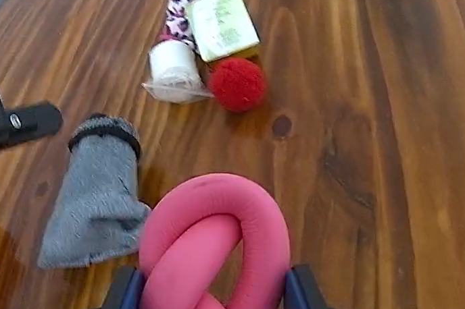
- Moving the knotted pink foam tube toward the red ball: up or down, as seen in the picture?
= up
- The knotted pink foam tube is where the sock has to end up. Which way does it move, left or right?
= right
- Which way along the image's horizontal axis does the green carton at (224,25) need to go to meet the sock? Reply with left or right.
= left
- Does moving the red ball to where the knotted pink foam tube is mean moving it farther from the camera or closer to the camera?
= closer
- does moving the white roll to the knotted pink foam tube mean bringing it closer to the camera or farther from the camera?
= closer
